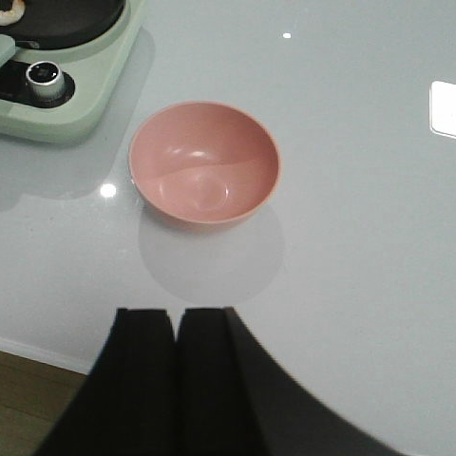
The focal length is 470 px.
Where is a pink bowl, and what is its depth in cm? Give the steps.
Position in the image: (204, 161)
Opposite edges: (129, 162), (279, 162)
Span in the image = 279 − 129 = 150 px
Physical span ≈ 13.3 cm
Distance = focal length × physical span / span in the image = 470 × 13.3 / 150 = 41.7 cm
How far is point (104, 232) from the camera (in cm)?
43.6
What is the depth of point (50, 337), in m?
0.39
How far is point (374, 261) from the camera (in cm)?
42.8
